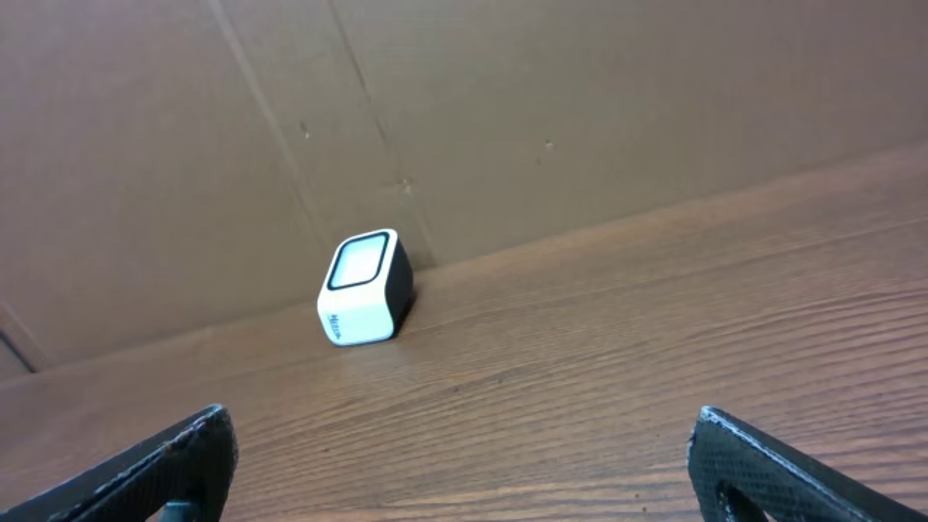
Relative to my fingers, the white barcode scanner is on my left.
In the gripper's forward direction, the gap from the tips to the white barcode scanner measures 37.8cm.
